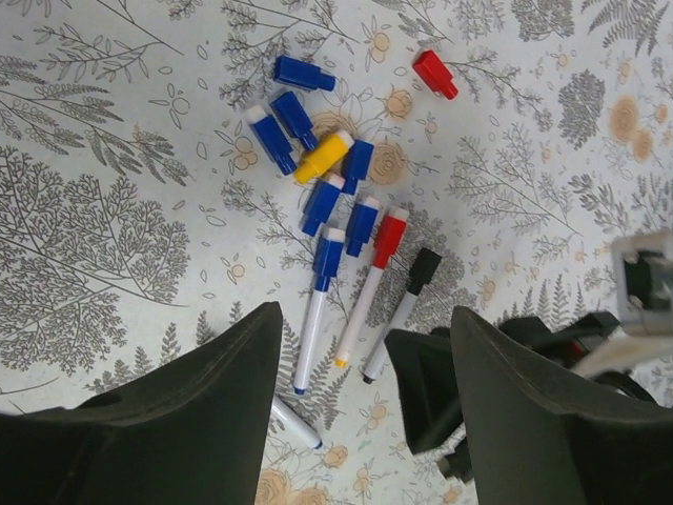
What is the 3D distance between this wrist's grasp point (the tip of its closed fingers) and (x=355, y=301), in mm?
161

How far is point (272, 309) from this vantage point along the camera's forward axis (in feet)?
0.462

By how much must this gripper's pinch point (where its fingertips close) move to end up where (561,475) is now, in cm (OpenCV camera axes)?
(2.2, 1.2, -8.6)

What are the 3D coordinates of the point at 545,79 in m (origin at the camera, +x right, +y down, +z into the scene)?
(0.162, -0.134, 0.337)

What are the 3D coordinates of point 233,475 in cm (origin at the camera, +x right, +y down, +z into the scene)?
(-2.2, 4.9, 10.0)

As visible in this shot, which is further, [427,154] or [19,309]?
[427,154]

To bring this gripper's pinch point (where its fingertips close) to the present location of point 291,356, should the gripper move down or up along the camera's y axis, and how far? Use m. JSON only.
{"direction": "down", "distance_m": 0.047}

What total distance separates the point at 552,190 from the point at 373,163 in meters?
0.174

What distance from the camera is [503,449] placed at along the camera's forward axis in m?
0.090

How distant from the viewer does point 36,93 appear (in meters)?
0.216

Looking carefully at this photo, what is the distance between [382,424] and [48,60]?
11.87 inches

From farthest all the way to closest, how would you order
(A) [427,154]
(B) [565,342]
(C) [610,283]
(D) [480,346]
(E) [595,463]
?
(C) [610,283], (A) [427,154], (B) [565,342], (D) [480,346], (E) [595,463]

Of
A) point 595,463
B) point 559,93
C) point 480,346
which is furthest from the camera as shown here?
point 559,93

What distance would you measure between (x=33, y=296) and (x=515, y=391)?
0.773 feet

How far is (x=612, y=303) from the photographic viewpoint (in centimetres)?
43.6

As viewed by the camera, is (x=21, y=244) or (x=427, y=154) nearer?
(x=21, y=244)

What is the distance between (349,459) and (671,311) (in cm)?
25.4

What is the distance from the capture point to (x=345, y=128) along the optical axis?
0.280 m

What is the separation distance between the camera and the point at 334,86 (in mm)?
271

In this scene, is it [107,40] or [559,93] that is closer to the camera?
[107,40]

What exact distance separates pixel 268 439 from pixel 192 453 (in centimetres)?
24.4

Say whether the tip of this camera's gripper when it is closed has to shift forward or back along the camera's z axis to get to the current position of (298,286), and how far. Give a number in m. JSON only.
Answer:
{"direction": "forward", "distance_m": 0.141}

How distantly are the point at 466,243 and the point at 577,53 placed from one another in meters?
0.180

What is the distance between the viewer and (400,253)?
316mm

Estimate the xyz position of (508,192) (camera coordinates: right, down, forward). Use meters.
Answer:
(0.136, -0.048, 0.346)

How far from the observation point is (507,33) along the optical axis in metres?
0.314

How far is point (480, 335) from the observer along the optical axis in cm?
11.1
